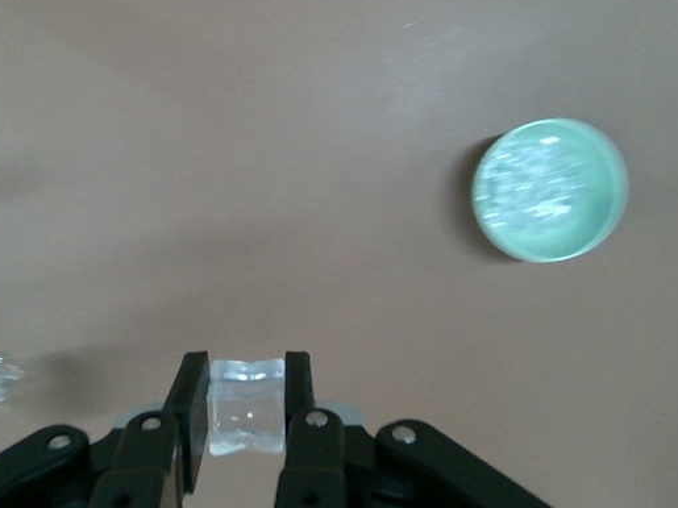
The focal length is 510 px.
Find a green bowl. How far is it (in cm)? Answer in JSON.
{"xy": [549, 184], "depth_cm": 50.2}
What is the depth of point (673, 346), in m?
0.535
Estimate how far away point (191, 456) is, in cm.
12.6
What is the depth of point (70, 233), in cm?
55.8
